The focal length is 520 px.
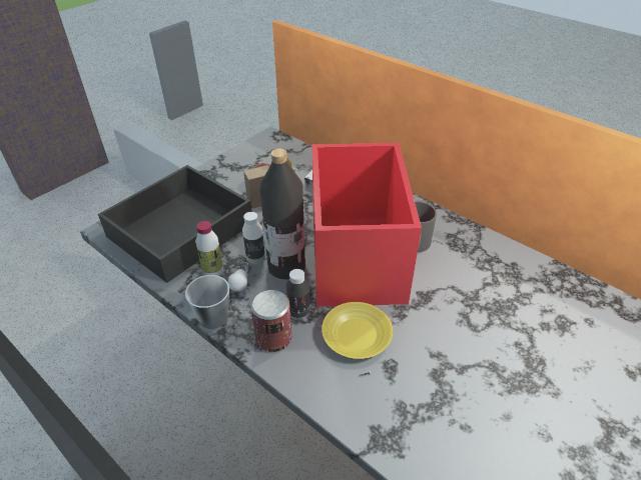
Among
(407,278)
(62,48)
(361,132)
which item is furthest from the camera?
(62,48)

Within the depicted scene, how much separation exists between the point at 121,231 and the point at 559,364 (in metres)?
0.978

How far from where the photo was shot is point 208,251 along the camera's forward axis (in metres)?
1.130

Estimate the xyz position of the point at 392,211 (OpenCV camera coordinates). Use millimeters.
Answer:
(171, -68, 1240)

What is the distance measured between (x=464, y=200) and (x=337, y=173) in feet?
1.229

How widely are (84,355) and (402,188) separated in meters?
1.521

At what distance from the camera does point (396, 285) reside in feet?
3.552

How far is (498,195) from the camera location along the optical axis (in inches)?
51.07

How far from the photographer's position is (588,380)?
984 mm

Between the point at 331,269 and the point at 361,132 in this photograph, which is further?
the point at 361,132

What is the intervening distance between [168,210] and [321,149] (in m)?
0.454

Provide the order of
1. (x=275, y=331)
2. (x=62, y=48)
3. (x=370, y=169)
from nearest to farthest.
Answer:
(x=275, y=331), (x=370, y=169), (x=62, y=48)

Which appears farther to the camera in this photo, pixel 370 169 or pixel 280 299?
pixel 370 169

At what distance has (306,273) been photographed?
3.918 feet

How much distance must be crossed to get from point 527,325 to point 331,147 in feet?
1.884

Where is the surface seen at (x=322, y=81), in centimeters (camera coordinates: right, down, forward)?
(0.4, -45.8, 149.6)

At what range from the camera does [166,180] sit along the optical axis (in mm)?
1350

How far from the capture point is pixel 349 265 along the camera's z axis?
1.038m

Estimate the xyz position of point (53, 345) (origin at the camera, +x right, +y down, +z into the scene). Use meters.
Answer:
(-1.052, 0.416, 2.042)

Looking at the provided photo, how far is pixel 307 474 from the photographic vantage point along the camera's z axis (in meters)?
1.666

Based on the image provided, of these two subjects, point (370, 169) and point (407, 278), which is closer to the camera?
point (407, 278)

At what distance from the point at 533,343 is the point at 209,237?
706 millimetres

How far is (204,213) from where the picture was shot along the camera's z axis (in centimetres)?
135.1
